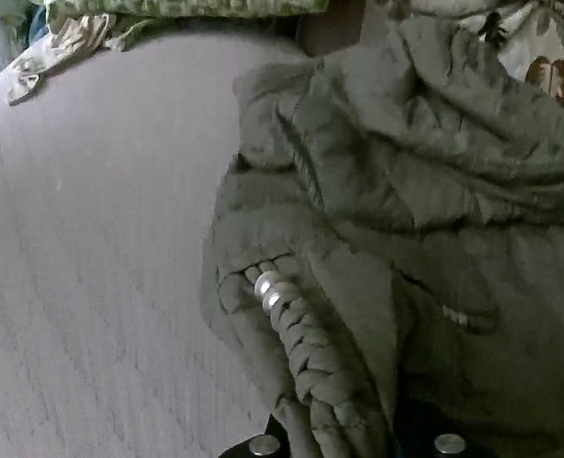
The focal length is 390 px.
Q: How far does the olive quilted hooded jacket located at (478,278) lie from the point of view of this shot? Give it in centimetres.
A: Around 26.1 centimetres
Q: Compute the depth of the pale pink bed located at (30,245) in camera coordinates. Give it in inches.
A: Around 10.8 inches
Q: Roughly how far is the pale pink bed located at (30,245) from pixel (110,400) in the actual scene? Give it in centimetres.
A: Around 15.4 centimetres
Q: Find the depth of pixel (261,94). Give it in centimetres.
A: Around 35.9 centimetres
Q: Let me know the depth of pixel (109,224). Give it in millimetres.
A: Around 298 millimetres
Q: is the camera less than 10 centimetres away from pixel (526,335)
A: No
